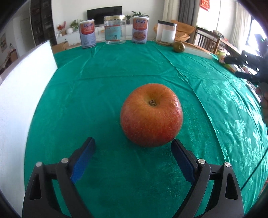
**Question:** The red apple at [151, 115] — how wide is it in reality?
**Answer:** 2.3 inches.

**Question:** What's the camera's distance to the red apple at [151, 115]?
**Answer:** 3.2 inches.

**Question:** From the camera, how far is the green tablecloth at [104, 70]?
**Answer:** 8.4 inches.

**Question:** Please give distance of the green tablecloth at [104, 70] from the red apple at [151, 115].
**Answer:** 7.2 inches.

